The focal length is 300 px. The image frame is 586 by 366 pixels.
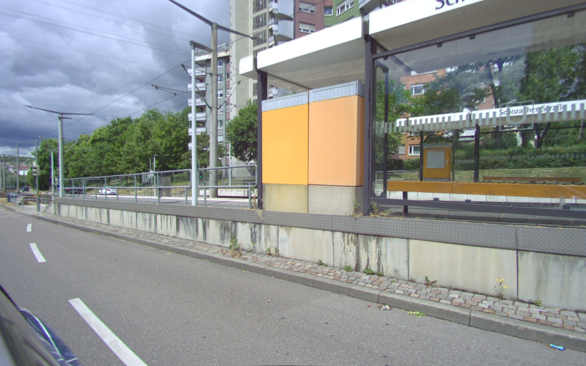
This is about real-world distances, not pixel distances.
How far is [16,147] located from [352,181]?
74.9 metres

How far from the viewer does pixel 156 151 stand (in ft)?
167

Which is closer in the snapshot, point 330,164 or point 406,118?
point 406,118

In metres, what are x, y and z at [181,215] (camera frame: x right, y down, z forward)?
(-2.73, 0.82, 7.79)

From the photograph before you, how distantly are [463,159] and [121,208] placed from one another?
1381cm

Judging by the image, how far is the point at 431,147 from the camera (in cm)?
411

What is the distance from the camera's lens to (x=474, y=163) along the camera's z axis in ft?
41.2

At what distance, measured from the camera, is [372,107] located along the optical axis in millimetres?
4524

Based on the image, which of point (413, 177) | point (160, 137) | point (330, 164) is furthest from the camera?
point (160, 137)

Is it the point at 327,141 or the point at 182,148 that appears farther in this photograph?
the point at 182,148

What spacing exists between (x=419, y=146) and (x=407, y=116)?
0.43 m

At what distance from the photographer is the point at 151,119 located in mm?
72810

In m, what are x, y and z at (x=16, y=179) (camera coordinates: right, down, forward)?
(-51.65, -0.45, 57.92)

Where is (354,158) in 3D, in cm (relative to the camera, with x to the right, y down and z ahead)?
(100, -35, 458)

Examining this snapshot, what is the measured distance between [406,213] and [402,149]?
0.92 metres

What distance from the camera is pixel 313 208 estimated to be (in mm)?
5123

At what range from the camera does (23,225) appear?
478 inches

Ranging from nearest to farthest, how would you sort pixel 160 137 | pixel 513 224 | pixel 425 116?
1. pixel 513 224
2. pixel 425 116
3. pixel 160 137

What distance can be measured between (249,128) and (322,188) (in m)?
28.1

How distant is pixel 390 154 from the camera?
439 centimetres

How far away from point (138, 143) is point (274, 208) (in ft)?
170

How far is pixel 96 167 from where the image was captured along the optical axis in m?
59.8

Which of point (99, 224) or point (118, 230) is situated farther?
point (99, 224)
